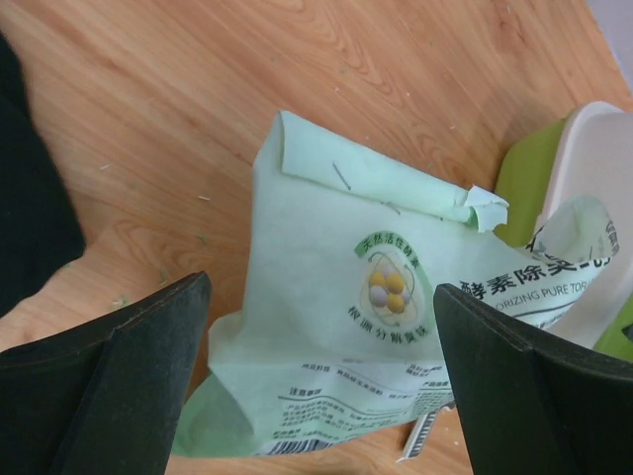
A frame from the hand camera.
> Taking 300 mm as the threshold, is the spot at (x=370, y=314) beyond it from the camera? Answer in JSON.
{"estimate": false}
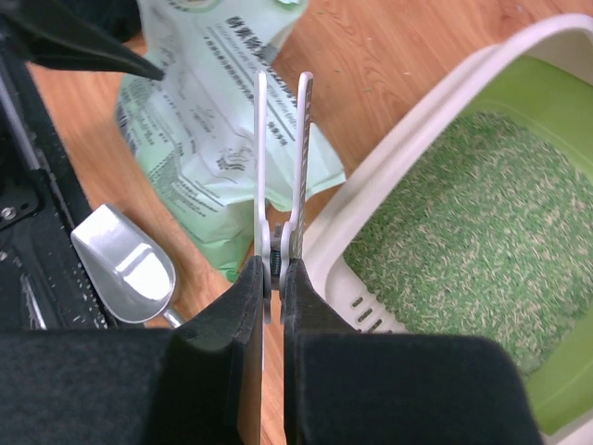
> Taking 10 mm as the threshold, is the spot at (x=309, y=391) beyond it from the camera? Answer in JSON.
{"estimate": true}
